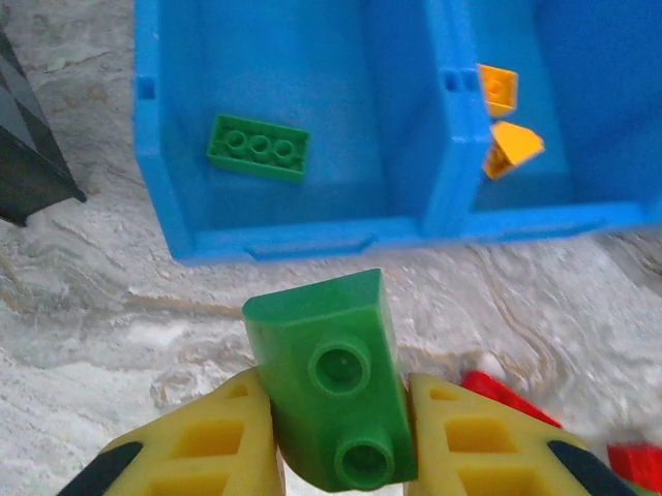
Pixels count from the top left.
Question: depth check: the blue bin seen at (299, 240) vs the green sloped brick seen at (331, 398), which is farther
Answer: The blue bin.

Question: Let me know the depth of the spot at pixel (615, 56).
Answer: Around 27.4 centimetres.

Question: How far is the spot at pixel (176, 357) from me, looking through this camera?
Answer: Around 26.0 centimetres.

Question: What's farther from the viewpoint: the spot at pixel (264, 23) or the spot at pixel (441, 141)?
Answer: The spot at pixel (264, 23).

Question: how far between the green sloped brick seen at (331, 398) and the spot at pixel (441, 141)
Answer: Around 16.0 centimetres.

